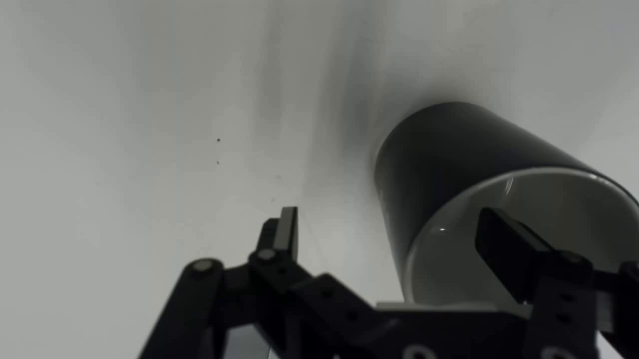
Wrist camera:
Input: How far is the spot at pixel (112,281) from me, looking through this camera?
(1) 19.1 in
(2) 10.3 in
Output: 2
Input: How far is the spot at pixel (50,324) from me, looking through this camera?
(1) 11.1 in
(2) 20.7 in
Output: 1
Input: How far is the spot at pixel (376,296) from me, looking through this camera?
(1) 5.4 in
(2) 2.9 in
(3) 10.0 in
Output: 3
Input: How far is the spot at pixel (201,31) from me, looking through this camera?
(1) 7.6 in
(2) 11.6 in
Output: 1
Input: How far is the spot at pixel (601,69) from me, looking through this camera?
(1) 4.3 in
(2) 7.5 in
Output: 2
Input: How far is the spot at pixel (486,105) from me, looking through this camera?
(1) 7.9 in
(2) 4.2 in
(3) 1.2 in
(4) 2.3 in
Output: 1
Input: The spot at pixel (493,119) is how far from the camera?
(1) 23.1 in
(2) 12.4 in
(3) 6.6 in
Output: 3
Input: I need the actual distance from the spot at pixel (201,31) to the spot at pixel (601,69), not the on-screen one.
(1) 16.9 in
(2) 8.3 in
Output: 2
